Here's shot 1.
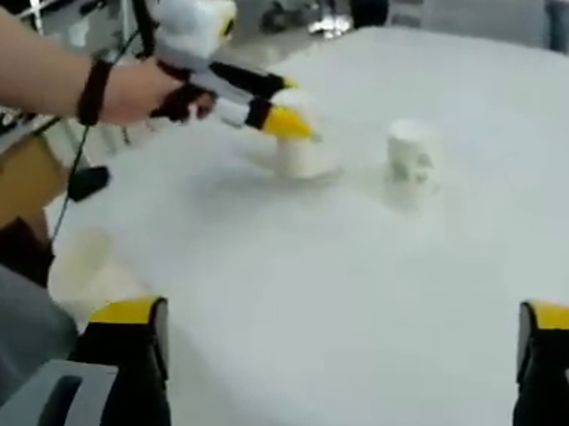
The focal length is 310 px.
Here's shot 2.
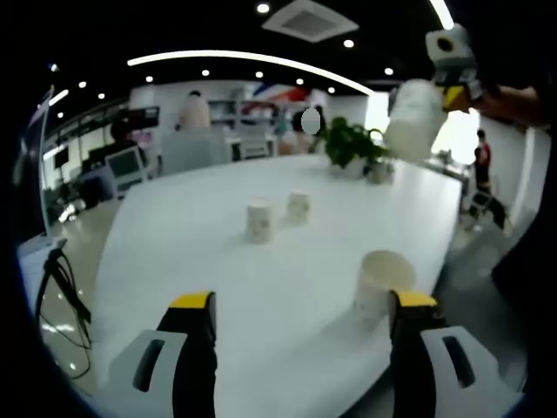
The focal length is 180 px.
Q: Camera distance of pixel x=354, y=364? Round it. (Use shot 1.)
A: 0.21 m
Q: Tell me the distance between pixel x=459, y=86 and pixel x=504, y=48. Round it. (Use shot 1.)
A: 0.41 m
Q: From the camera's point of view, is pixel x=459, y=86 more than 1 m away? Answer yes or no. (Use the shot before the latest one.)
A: no
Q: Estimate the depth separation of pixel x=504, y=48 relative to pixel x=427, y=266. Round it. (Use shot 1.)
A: 0.41 m
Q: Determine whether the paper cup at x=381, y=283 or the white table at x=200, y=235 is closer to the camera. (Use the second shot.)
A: the paper cup
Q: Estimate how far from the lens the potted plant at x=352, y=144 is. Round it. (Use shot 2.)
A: 0.79 m
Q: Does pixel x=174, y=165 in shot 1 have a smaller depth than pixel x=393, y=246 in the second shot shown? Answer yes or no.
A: no
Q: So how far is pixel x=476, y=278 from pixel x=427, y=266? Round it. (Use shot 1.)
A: 0.05 m
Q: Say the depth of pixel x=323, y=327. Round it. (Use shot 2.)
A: 0.22 m
